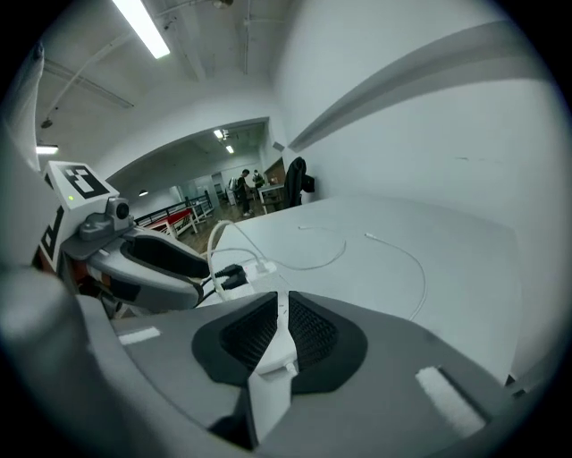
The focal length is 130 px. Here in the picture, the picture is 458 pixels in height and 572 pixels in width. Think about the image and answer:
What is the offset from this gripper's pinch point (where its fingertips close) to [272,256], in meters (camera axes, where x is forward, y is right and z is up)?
(0.290, -0.037, -0.039)

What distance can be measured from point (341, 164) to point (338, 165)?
66mm

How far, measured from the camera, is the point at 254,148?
5.396 metres

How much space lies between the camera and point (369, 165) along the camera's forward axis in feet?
3.121

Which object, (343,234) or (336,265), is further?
(343,234)

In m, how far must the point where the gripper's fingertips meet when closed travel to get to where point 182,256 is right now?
0.120

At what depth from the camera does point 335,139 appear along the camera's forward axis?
1261mm

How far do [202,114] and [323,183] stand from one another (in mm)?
2607

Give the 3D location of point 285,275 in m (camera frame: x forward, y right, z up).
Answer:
(0.307, -0.003, -0.117)

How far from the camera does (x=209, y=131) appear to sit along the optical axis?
209.6 centimetres

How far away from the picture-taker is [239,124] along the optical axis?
2.257 meters

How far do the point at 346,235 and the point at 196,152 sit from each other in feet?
22.302

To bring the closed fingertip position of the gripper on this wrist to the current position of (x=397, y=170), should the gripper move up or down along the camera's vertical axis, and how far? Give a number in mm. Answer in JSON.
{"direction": "up", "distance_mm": 431}

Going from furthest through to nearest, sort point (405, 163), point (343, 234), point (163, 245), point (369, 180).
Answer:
point (369, 180) → point (405, 163) → point (343, 234) → point (163, 245)

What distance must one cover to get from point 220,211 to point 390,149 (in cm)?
654.3

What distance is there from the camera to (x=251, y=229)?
26.46 inches

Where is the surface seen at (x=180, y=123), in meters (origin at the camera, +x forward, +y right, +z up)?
(1.781, -2.018, 1.952)

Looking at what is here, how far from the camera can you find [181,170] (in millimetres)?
4802

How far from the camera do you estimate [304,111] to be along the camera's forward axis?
4.314 ft

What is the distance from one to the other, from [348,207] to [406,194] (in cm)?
46.8

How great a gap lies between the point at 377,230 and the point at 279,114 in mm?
2913

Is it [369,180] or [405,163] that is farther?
[369,180]

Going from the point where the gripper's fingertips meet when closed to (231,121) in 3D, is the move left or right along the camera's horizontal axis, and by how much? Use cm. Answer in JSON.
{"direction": "left", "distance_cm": 104.5}

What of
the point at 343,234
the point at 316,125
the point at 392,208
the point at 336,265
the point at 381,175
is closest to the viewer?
the point at 336,265

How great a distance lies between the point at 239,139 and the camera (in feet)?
16.436

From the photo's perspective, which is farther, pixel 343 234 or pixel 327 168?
pixel 327 168

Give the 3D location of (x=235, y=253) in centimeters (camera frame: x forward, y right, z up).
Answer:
(46.3, -18.5, -10.0)
